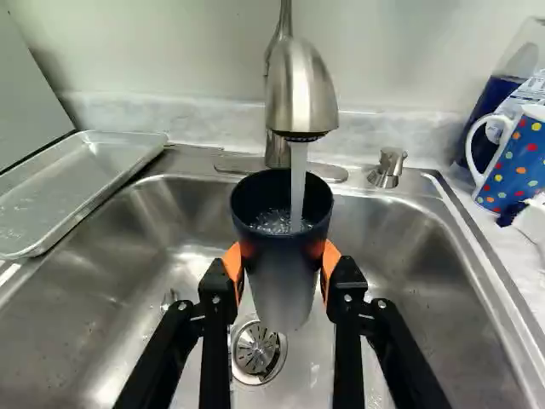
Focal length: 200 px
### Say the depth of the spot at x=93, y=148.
46.6 cm

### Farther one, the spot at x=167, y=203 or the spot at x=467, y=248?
The spot at x=167, y=203

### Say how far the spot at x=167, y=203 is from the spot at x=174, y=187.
4.1 cm

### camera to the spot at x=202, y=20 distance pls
34.2 cm

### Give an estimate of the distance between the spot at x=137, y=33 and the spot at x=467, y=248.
65.2 cm

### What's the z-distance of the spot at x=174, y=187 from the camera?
40.0 cm

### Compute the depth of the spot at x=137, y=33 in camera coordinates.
36.9 cm

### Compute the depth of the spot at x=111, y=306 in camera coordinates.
34.7 cm

